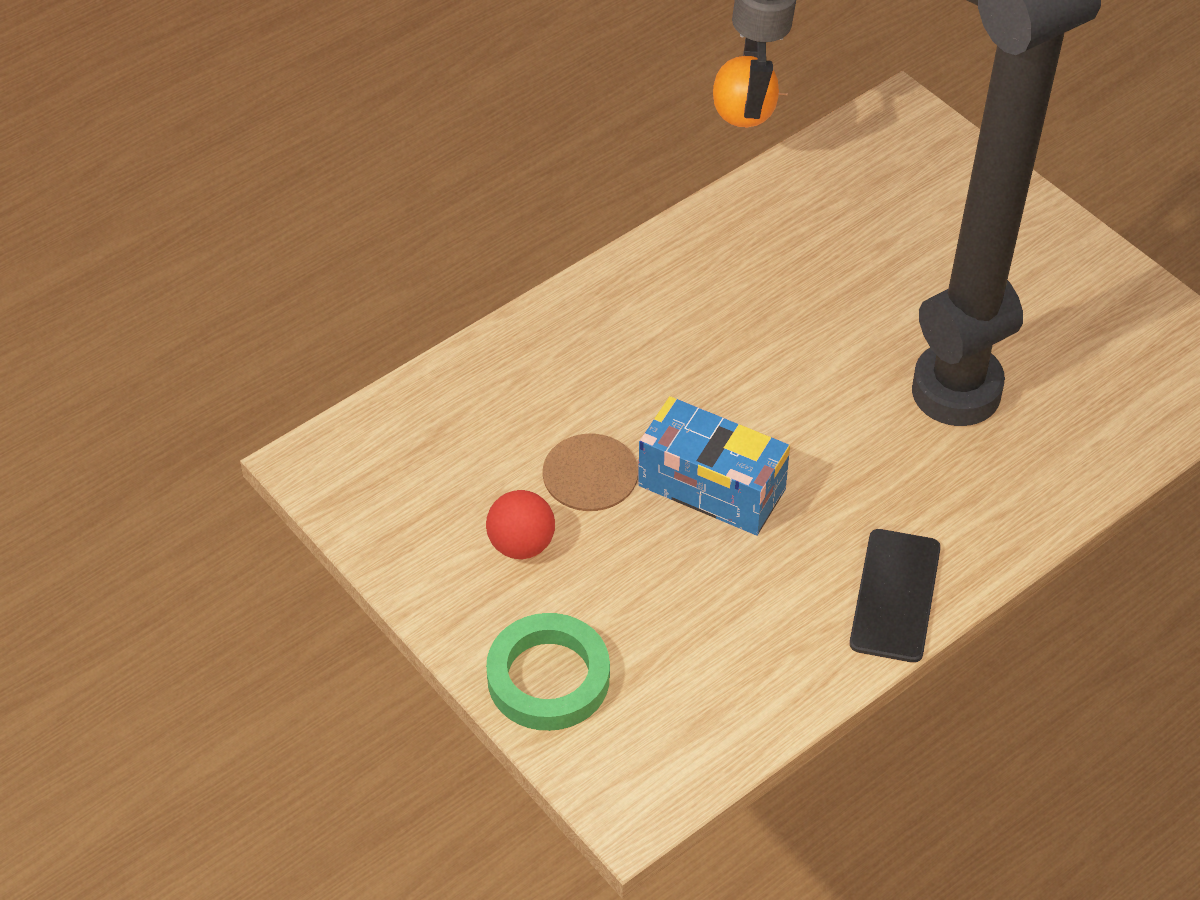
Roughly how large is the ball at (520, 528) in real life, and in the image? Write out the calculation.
Real span ≈ 6.5 cm
Edges: (520, 490), (520, 558)
Span in pixels = 558 − 490 = 68 px
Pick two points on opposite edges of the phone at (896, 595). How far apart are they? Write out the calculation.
Real span ≈ 7.0 cm
Edges: (859, 588), (931, 602)
Span in pixels = √((931 − 859)² + (602 − 588)²) = 73 px
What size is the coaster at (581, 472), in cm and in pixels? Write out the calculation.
Real span ≈ 9.4 cm
Edges: (543, 472), (637, 472)
Span in pixels = 637 − 543 = 94 px
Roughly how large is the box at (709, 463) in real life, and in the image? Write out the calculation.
Real span ≈ 14.8 cm
Edges: (643, 435), (782, 494)
Span in pixels = √((782 − 643)² + (494 − 435)²) = 151 px
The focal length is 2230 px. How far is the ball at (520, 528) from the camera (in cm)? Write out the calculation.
Depth = focal length × real span / span in pixels = 2230 × 6.5 / 68 = 213.2 cm
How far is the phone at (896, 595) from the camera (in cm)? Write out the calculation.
Depth = focal length × real span / span in pixels = 2230 × 7.0 / 73 = 213.8 cm
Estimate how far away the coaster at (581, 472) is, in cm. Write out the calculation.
Depth = focal length × real span / span in pixels = 2230 × 9.4 / 94 = 223.0 cm
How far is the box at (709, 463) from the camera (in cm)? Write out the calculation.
Depth = focal length × real span / span in pixels = 2230 × 14.8 / 151 = 218.6 cm
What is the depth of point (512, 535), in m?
2.115
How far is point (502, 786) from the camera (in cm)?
302.6
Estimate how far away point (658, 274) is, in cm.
239.6
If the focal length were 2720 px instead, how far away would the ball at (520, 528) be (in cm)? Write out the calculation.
Depth = focal length × real span / span in pixels = 2720 × 6.5 / 68 = 260.0 cm
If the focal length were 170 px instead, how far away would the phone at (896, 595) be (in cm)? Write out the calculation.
Depth = focal length × real span / span in pixels = 170 × 7.0 / 73 = 16.3 cm
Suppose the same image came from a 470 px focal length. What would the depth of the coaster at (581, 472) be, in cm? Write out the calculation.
Depth = focal length × real span / span in pixels = 470 × 9.4 / 94 = 47.0 cm
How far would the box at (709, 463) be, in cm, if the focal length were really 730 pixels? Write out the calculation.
Depth = focal length × real span / span in pixels = 730 × 14.8 / 151 = 71.5 cm
